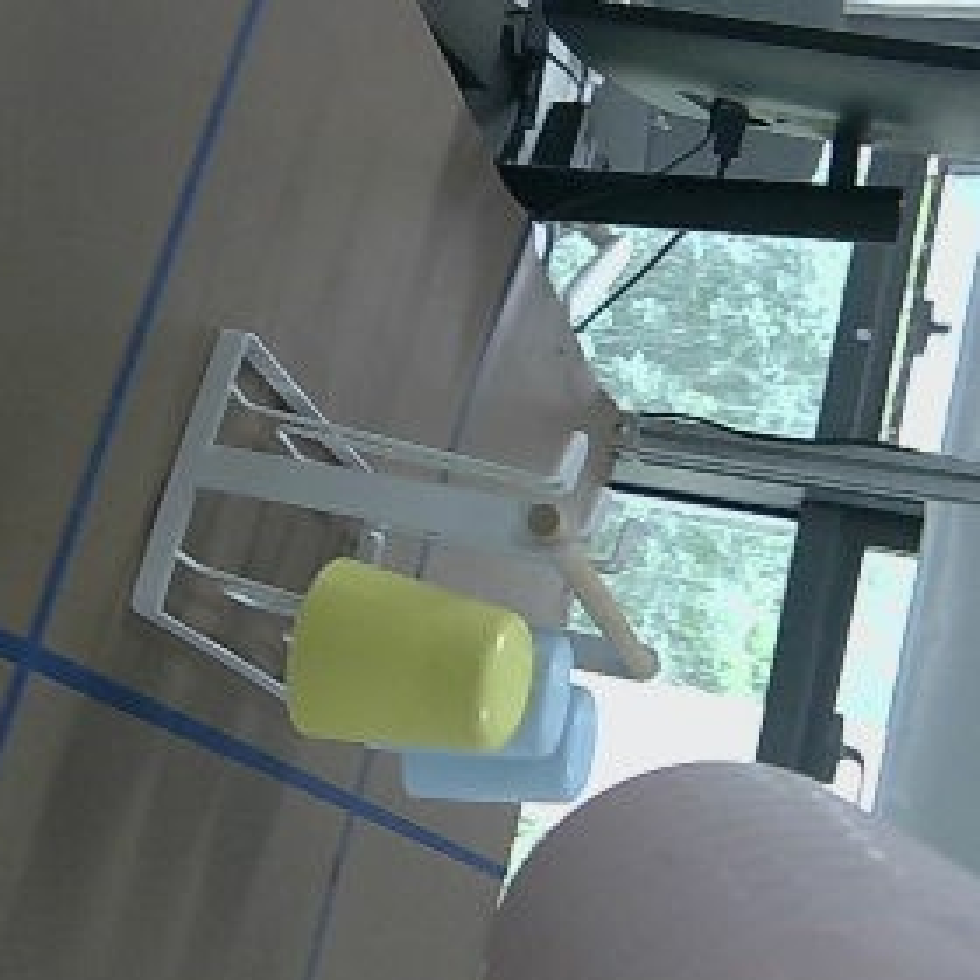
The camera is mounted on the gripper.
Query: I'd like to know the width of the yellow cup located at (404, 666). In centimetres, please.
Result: 6.6 cm
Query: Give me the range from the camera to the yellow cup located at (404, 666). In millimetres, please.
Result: 632 mm
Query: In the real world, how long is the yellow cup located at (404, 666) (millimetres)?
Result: 96 mm
